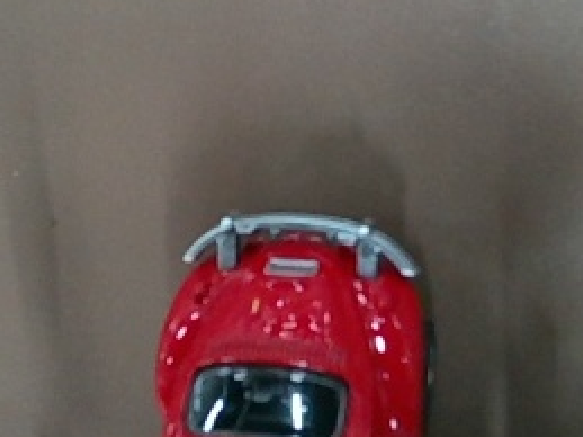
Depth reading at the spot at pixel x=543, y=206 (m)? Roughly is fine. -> 0.15
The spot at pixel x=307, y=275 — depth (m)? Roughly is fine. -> 0.14
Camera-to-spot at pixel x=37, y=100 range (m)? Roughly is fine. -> 0.16
